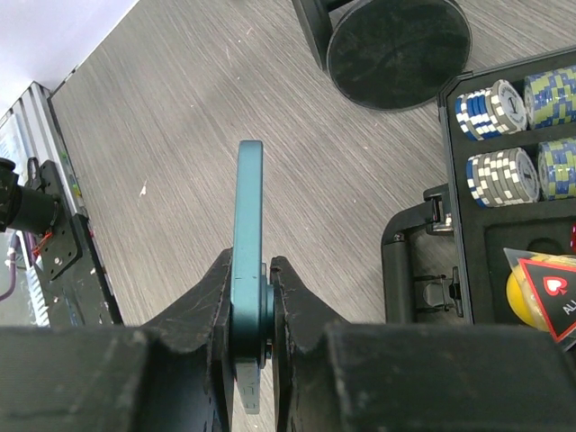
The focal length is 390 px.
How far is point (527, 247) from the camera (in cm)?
26.0
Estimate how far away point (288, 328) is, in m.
0.08
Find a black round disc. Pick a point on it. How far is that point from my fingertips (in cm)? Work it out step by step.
Where the fingertips would meet: pixel (254, 261), depth: about 14.9 cm
Black round disc: pixel (400, 42), depth: about 31.0 cm
Ahead = object depth - fingertip depth = 31.0 - 14.9 = 16.1 cm
Right of the fingertips: about 11.3 cm
Down from the fingertips: about -15.7 cm
Distance = sqrt(ahead^2 + right^2 + down^2) = sqrt(16.1^2 + 11.3^2 + (-15.7)^2) = 25.2 cm
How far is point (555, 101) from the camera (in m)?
0.25
